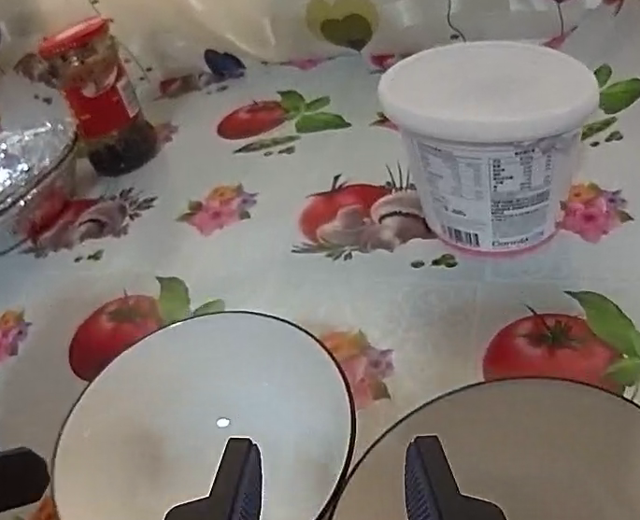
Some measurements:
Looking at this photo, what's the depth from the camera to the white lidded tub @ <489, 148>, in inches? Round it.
about 10 inches
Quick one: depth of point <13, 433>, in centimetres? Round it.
about 29 centimetres
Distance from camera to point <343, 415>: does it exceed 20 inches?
no
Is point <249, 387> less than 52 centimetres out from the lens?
yes
